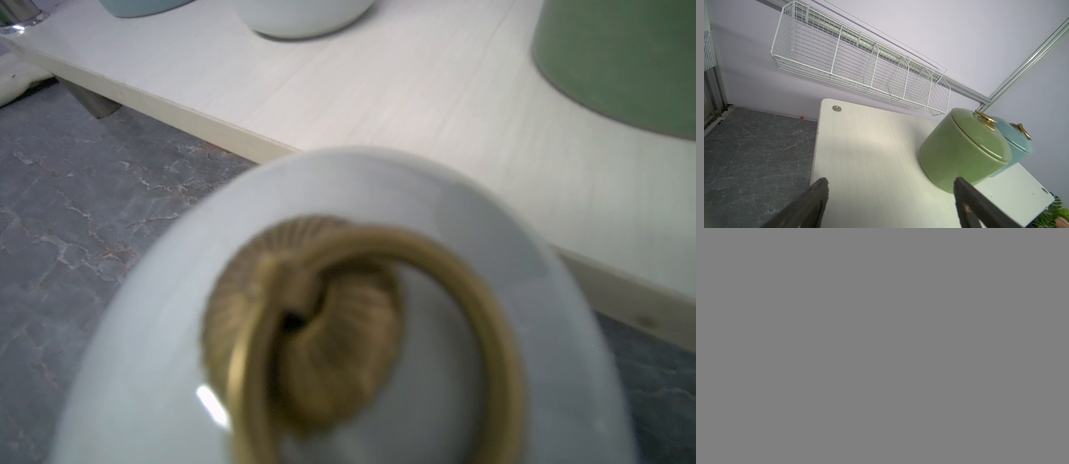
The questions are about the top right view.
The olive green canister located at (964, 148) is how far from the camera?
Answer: Approx. 13.2 cm.
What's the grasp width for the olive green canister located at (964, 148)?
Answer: Approx. 9.4 cm.
